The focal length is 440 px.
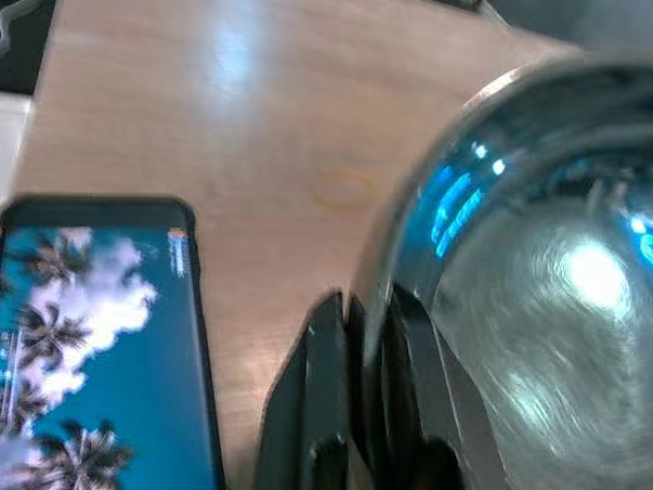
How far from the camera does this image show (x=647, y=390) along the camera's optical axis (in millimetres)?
122

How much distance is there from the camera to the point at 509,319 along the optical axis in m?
0.123

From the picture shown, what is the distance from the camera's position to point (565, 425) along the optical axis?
114 millimetres

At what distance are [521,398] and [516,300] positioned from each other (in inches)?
1.04

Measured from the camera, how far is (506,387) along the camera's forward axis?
11.5 cm

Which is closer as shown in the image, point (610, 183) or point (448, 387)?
point (448, 387)

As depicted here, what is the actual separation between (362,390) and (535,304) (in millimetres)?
71

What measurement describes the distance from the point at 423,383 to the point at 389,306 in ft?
0.056

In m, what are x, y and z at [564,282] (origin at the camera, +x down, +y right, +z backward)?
(0.011, 0.070, -0.129)

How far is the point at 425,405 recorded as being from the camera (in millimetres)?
67

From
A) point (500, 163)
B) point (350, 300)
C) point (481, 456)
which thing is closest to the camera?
point (481, 456)

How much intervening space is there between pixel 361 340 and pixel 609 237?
102mm

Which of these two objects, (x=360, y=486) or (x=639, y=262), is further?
(x=639, y=262)

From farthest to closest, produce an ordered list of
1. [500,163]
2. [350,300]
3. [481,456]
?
[500,163], [350,300], [481,456]

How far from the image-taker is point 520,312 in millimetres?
124

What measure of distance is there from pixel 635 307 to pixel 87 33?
30.8 cm

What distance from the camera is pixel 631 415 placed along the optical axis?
0.385 ft

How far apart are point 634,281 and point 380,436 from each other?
107 mm

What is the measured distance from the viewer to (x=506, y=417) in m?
0.114

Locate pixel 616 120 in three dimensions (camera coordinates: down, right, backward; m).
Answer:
(-0.036, 0.083, -0.125)

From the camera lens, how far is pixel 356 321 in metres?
0.084

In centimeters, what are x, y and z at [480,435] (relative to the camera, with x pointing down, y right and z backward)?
(2.9, 2.3, -6.6)

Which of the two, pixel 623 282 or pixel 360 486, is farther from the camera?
pixel 623 282
